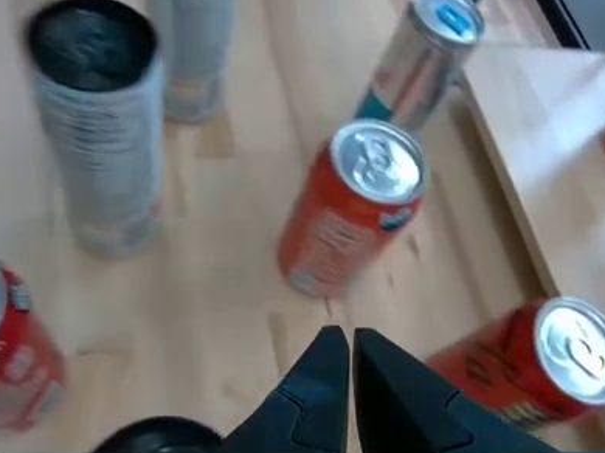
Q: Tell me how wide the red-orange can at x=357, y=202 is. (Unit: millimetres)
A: The red-orange can at x=357, y=202: about 58 mm.
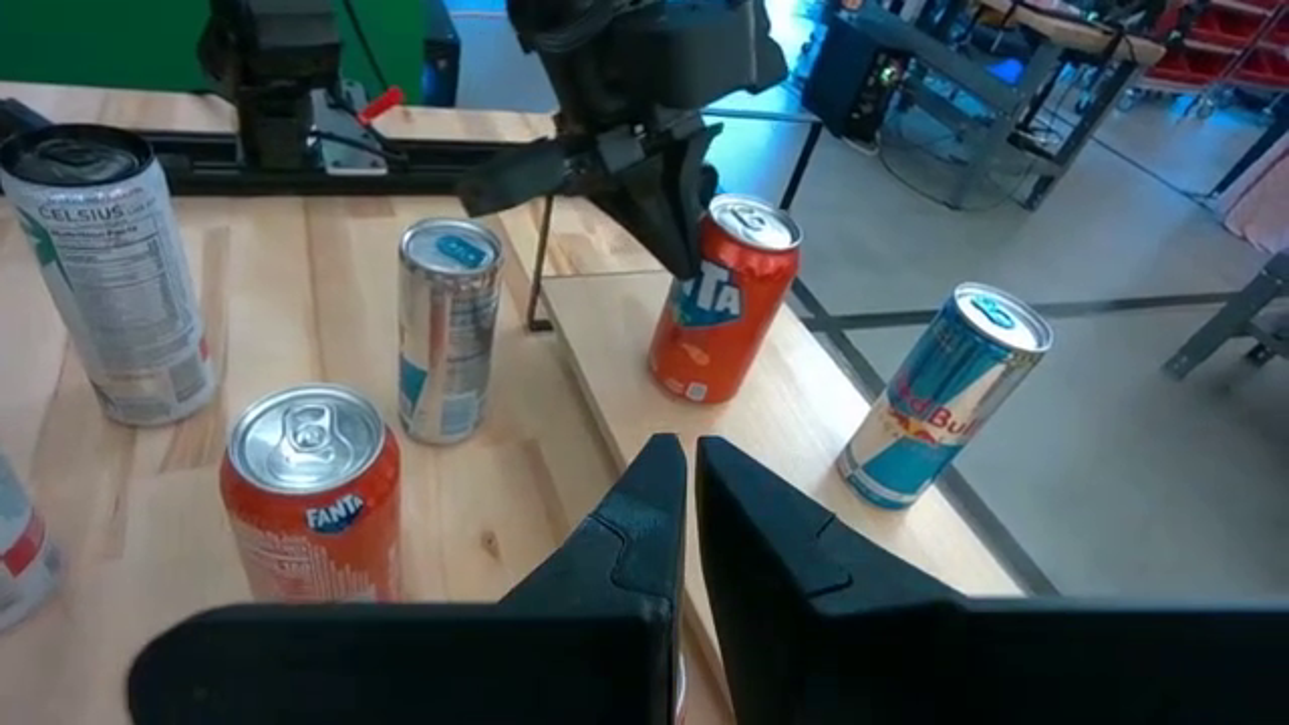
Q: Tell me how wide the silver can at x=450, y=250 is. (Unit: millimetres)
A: The silver can at x=450, y=250: about 50 mm.
